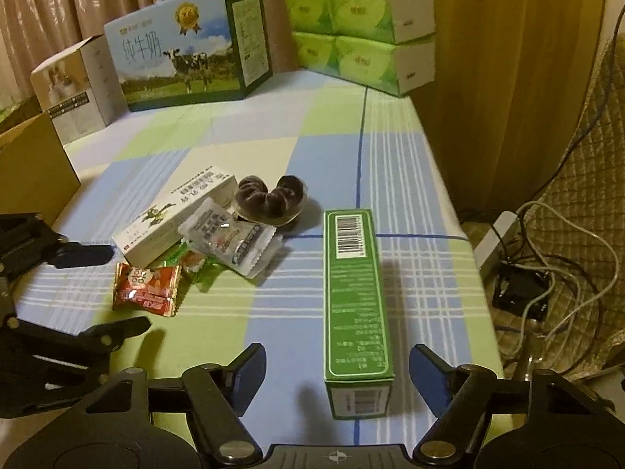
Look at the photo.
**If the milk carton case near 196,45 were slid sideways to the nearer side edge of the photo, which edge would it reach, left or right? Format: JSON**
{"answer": "left"}

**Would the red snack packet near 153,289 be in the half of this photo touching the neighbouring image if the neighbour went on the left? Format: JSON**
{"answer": "yes"}

